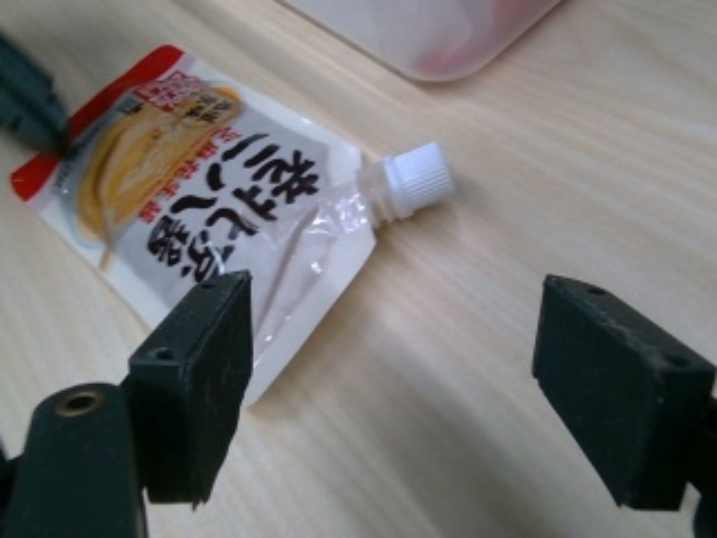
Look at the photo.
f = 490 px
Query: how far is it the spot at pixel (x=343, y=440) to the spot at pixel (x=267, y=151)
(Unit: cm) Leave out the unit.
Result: 9.8
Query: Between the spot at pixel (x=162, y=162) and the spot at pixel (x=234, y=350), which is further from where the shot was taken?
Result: spot at pixel (x=162, y=162)
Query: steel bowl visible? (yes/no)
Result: no
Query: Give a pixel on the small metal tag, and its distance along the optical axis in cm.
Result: small metal tag not found
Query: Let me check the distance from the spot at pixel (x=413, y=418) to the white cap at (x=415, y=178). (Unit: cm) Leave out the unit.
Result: 7.0
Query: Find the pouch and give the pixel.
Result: (x=209, y=191)
